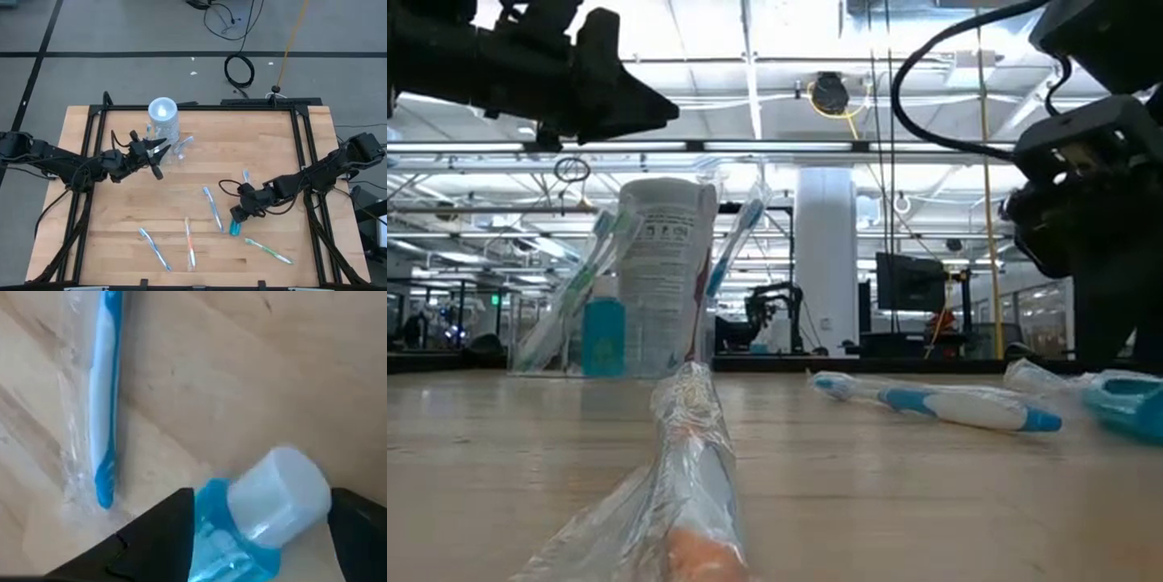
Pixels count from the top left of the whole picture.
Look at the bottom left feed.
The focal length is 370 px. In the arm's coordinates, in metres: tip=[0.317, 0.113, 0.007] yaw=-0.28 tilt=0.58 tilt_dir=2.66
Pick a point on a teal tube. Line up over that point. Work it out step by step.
Teal tube: pixel (252, 521)
Where the gripper would land: (262, 501)
Offset right in the image ≈ 0.000 m
Offset up in the image ≈ -0.004 m
Image right, in the arm's axes = (cos(yaw), sin(yaw)) = (cos(-0.28), sin(-0.28)) = (0.961, -0.276)
Image up, in the arm's axes = (-sin(yaw), cos(yaw)) = (0.276, 0.961)
Move = offset right · image right + offset up · image up = 0.000 · (0.961, -0.276) + (-0.004) · (0.276, 0.961) = (-0.001, -0.004) m
New position = tip + move = (0.317, 0.113) + (-0.001, -0.004) = (0.316, 0.109) m
Length of the move = √((-0.001)² + (-0.004)²) = 0.004 m
Lined up before the move (within 0.02 m)? 0.004 < 0.02, so yes
